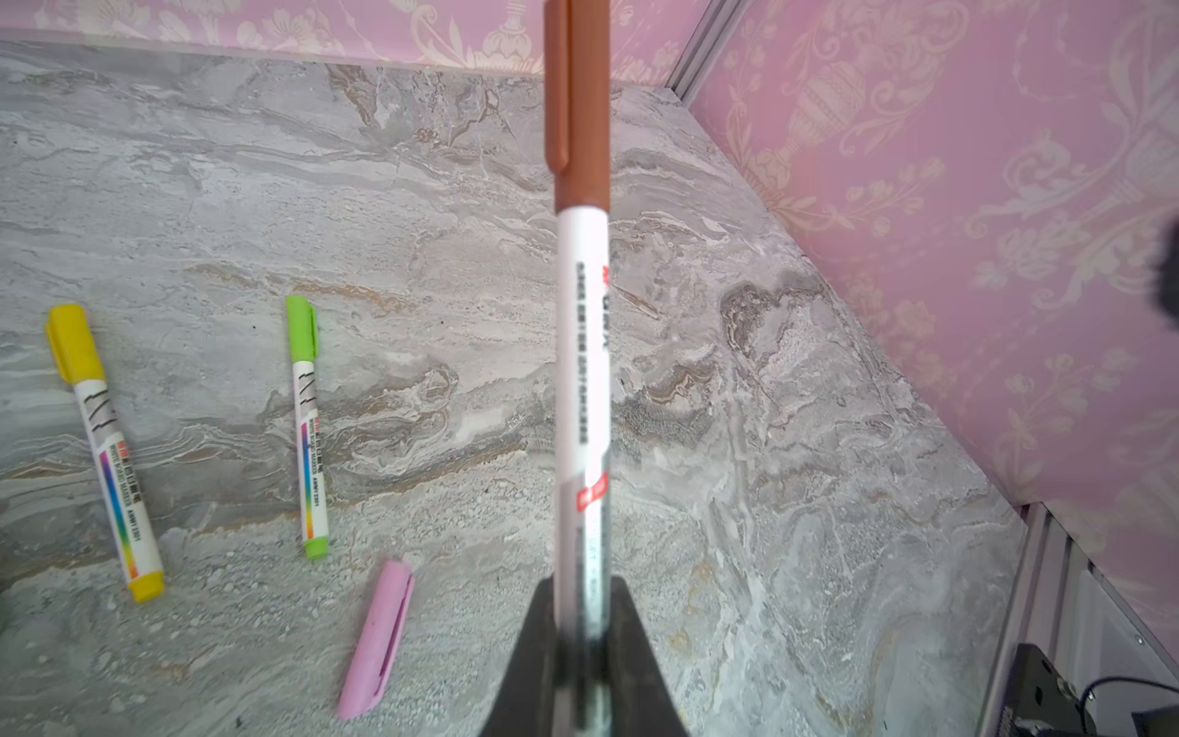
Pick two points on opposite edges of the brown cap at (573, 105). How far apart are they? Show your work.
Real size ≈ 1.2 cm
Edge pixels: (545, 106), (609, 105)
Size in the image = √((609 - 545)² + (106 - 105)²) = 64 px
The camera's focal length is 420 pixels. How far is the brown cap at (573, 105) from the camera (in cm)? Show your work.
Distance from the camera = focal length · real size / size in the image = 420 · 1.2 / 64 = 7.9 cm
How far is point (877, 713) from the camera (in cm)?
28.5
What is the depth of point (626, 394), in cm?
32.8
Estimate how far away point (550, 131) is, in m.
0.078
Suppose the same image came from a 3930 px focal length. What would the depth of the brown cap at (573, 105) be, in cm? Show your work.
Distance from the camera = focal length · real size / size in the image = 3930 · 1.2 / 64 = 73.7 cm
